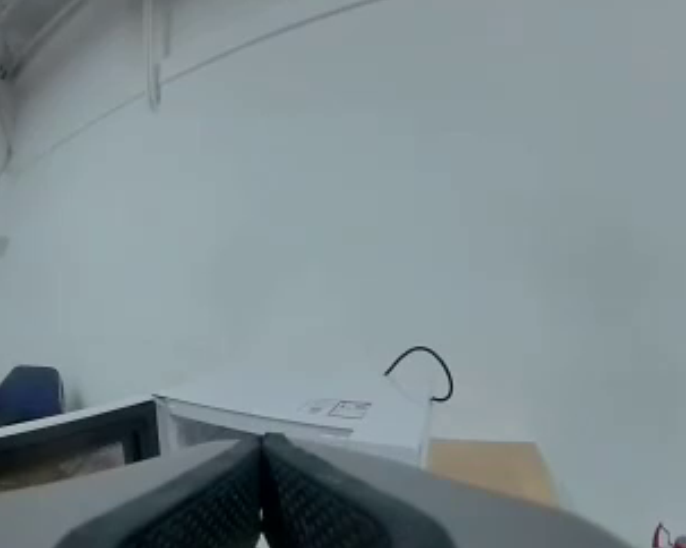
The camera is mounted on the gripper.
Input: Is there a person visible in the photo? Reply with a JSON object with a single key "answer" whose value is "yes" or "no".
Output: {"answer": "no"}
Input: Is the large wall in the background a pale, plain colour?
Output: Yes, the wall is a plain pale grey-white.
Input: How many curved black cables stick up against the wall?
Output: There is one curved black cable.
Input: From where the camera sits, does the spot at (327, 284) lie nearer than the spot at (293, 413)?
Output: no
